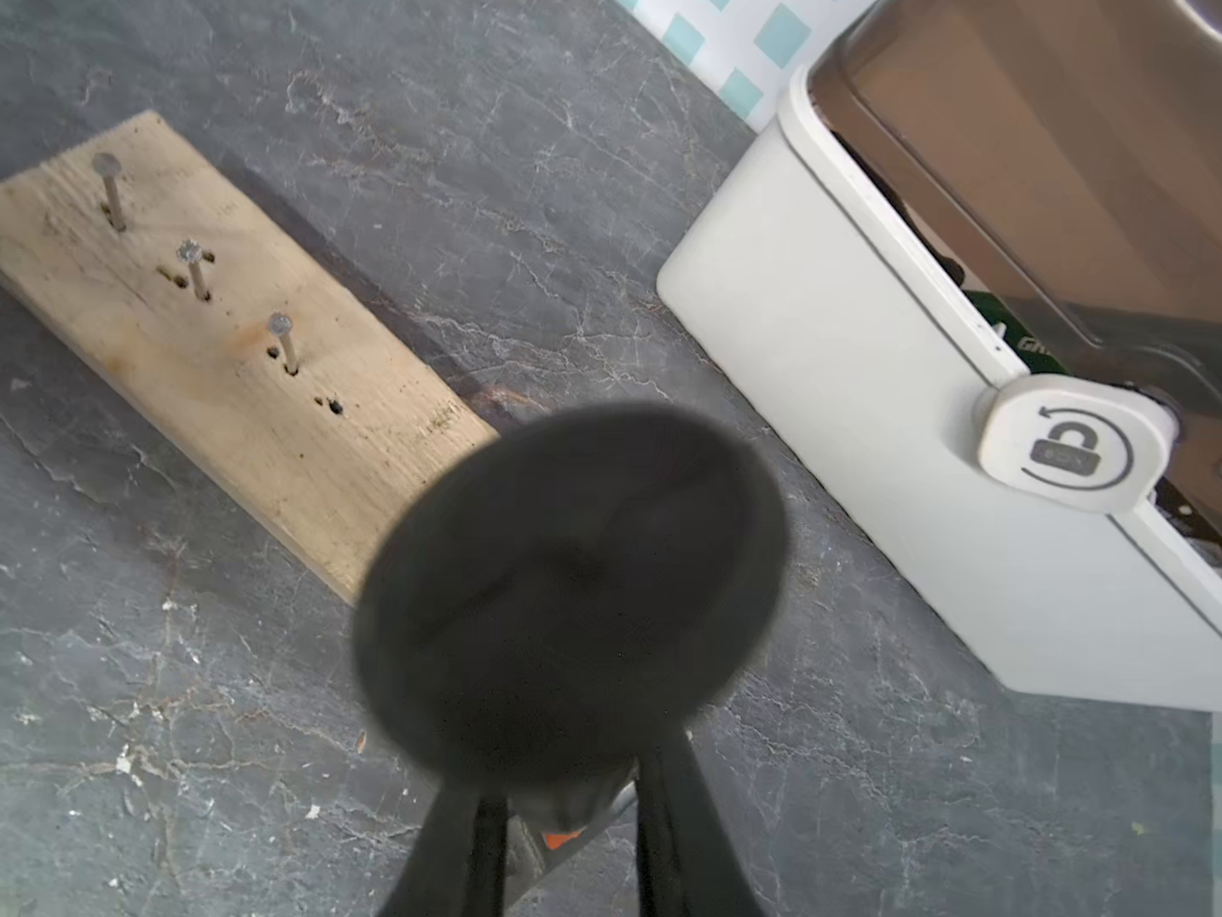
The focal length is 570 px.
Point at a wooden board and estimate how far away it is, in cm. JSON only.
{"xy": [323, 473], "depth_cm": 21.0}
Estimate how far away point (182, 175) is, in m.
0.226
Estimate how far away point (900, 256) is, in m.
0.220
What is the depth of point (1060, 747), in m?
0.344
